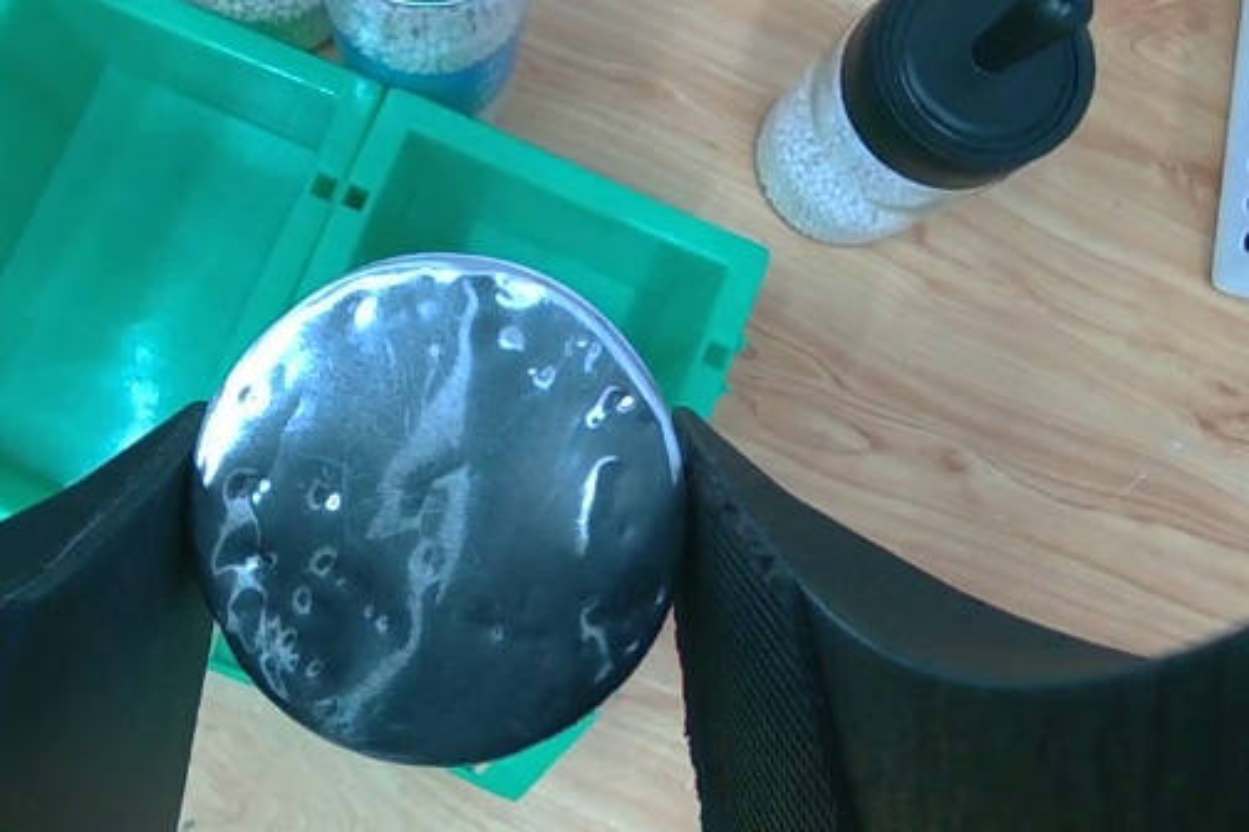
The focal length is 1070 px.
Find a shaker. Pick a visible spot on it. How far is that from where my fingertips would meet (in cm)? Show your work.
Where the fingertips would meet: at (443, 430), depth ≈ 14.9 cm
Shaker: at (945, 97), depth ≈ 28.2 cm
Forward = object depth − fingertip depth = 28.2 − 14.9 = 13.3 cm
Right of the fingertips ≈ 12.8 cm
Down from the fingertips ≈ -7.1 cm
Straight-line distance = √(forward² + right² + down²) = √(13.3² + 12.8² + (-7.1)²) = 19.8 cm
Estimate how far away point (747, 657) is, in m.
0.10
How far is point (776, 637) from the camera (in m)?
0.09
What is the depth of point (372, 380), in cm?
12.0
